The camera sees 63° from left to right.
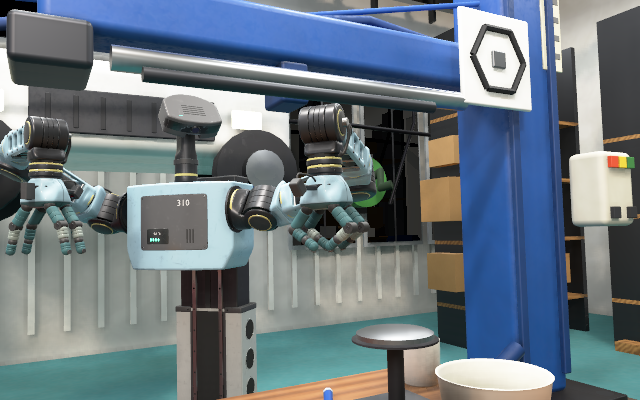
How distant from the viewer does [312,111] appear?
85.5 centimetres

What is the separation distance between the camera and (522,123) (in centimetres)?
317.7

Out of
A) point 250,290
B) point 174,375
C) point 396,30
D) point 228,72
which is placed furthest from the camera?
point 250,290

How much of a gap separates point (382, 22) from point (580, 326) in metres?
4.136

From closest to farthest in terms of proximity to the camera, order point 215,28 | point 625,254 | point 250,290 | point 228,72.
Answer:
point 228,72 → point 215,28 → point 625,254 → point 250,290

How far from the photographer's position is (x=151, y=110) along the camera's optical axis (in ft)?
10.836

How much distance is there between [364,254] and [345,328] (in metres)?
0.980

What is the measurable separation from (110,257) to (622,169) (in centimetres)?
434.8

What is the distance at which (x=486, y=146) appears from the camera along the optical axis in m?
3.258

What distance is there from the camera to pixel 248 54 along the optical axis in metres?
2.451

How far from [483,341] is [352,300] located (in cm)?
308.0

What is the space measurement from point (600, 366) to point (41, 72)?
4258 millimetres

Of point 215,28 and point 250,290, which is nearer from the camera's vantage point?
point 215,28

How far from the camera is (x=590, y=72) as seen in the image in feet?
21.238

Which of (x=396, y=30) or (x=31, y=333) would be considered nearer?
(x=396, y=30)

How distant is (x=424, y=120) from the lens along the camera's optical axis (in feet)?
22.350

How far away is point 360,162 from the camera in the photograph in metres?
0.994

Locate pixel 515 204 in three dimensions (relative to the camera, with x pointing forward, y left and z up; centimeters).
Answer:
(306.9, -115.7, -2.7)

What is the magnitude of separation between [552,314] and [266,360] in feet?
7.875

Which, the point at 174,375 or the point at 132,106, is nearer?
the point at 132,106

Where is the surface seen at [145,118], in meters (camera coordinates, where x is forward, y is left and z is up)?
(3.282, 1.104, 0.516)

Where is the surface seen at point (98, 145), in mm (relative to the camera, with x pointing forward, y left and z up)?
(3191, 1363, 335)

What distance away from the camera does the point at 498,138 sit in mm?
3173
